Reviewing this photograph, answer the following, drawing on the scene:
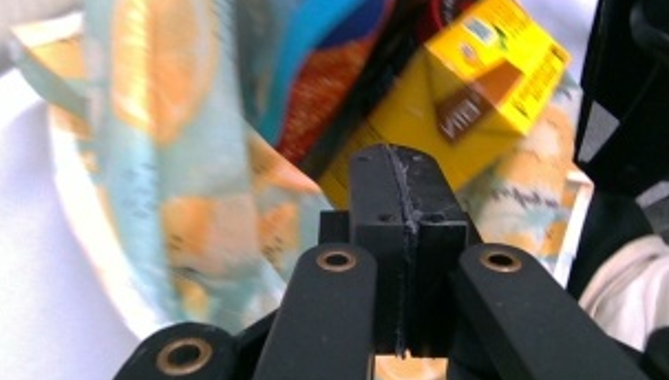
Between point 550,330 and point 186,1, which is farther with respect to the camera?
point 186,1

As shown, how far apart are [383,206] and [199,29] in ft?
0.232

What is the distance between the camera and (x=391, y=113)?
0.531 feet

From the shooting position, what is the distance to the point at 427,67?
144 millimetres

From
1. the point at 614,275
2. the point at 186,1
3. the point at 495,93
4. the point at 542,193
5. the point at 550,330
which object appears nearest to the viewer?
the point at 550,330

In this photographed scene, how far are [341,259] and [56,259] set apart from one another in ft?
0.468

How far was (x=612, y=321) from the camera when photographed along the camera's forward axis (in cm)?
29.4

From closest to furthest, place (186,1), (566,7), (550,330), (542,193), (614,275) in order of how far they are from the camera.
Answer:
(550,330), (186,1), (542,193), (614,275), (566,7)

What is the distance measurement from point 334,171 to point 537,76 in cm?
8.3

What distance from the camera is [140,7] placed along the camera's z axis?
0.383 ft

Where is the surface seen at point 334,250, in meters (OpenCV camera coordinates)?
(0.000, 0.009, 0.074)

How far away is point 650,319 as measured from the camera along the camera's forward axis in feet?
0.967

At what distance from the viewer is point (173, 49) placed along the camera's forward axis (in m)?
0.121

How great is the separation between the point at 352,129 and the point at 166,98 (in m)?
0.076

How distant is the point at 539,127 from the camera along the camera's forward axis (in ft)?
0.560

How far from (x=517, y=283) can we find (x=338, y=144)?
0.418ft

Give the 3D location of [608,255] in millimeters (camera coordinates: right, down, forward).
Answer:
(206, 49, 359)

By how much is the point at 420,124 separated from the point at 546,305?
0.102m

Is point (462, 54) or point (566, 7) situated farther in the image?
point (566, 7)

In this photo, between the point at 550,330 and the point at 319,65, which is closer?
the point at 550,330

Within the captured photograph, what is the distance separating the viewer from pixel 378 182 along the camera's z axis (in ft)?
0.316

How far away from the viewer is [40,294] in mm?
166

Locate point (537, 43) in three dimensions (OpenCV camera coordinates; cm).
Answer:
(7.2, -5.2, 16.8)
